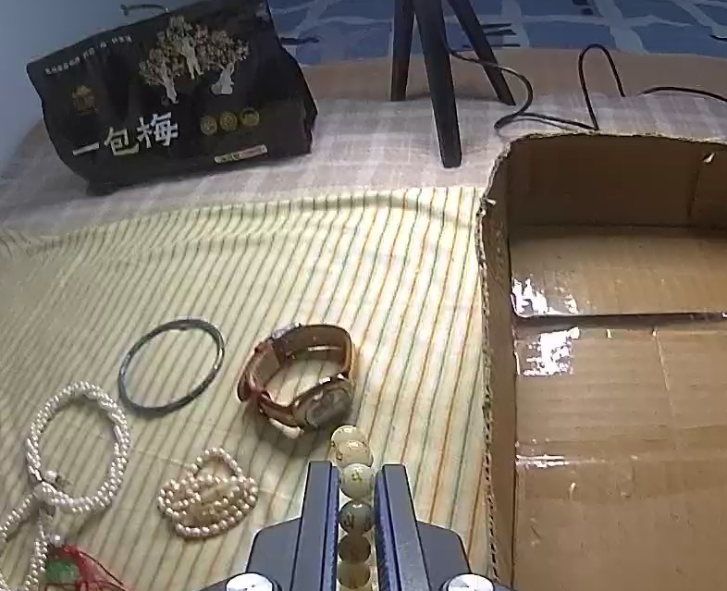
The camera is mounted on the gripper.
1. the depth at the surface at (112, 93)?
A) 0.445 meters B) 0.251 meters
A
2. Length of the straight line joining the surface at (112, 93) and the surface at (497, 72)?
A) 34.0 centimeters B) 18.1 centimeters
A
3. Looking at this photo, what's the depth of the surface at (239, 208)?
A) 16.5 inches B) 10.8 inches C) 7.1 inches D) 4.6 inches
A
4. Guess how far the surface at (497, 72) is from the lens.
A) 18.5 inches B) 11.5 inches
A
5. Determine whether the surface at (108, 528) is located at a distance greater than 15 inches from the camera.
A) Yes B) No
B
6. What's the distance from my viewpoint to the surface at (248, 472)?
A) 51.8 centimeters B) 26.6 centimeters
B
